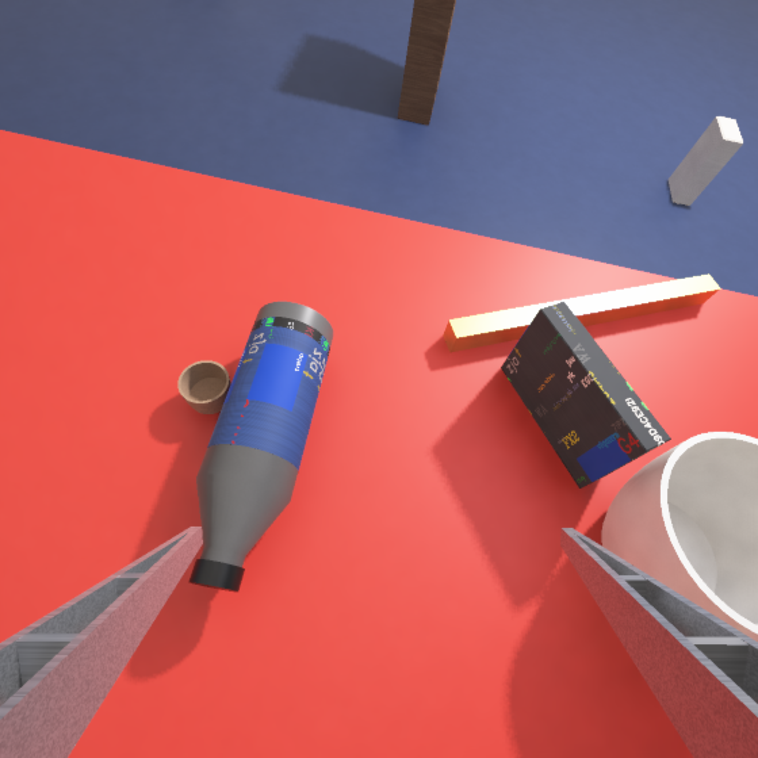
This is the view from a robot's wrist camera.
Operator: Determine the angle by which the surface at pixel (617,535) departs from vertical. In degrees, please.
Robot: About 10 degrees.
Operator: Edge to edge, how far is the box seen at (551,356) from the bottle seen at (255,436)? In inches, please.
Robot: About 5.9 inches.
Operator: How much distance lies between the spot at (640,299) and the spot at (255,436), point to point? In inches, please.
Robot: About 15.0 inches.
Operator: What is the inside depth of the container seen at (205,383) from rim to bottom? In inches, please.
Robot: About 0.8 inches.
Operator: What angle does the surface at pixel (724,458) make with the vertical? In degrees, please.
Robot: About 3 degrees.
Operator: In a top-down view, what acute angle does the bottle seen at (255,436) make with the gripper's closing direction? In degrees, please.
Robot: About 81 degrees.
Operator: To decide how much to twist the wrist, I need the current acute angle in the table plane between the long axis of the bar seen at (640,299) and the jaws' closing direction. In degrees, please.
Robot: About 16 degrees.
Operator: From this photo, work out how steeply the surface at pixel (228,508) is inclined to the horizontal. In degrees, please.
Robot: About 26 degrees.
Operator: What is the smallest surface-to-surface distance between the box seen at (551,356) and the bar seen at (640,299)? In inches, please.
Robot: About 0.9 inches.
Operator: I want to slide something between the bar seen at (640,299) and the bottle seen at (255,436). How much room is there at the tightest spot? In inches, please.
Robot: About 4.1 inches.
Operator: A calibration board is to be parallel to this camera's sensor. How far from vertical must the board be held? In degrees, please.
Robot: About 60 degrees.
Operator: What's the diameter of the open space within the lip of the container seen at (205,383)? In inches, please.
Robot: About 1.3 inches.
